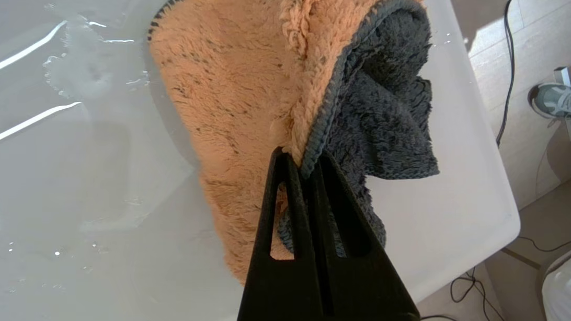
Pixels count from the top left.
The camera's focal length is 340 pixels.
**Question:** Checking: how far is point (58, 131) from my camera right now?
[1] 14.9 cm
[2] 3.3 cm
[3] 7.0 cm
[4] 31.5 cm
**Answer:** [1]

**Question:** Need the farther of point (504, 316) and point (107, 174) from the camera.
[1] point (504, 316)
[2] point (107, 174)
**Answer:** [1]

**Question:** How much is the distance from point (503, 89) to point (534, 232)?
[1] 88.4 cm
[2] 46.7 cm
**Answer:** [2]

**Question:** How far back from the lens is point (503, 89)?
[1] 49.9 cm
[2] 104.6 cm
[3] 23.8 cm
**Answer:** [2]

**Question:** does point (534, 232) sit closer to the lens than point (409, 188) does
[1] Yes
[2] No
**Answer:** [2]

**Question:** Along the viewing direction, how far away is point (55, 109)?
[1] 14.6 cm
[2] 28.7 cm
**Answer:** [1]

